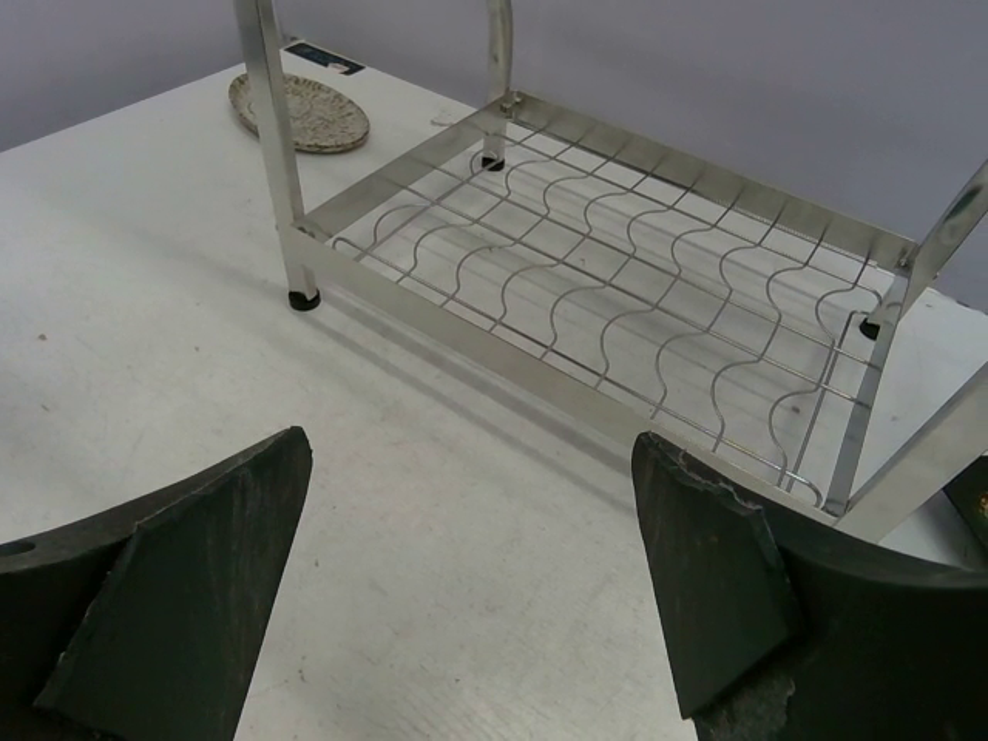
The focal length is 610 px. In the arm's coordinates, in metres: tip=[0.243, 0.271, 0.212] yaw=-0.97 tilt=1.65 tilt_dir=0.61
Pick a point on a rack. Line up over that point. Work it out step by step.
Rack: at (639, 284)
Where the gripper would land: (454, 692)
Gap right in the picture ≈ 0.136 m
Gap up in the picture ≈ 0.315 m
Picture right, in the arm's axes = (cos(yaw), sin(yaw)) = (cos(-0.97), sin(-0.97)) = (0.565, -0.825)
Picture up, in the arm's axes = (-sin(yaw), cos(yaw)) = (0.825, 0.565)
Move = gap right × picture right + gap up × picture up = 0.136 × (0.565, -0.825) + 0.315 × (0.825, 0.565) = (0.337, 0.066) m
Target = tip + move = (0.243, 0.271) + (0.337, 0.066) = (0.580, 0.337) m
Length of the move = √(0.337² + 0.066²) = 0.343 m
Lined up already (within 0.02 m)? 0.343 ≥ 0.02, so no
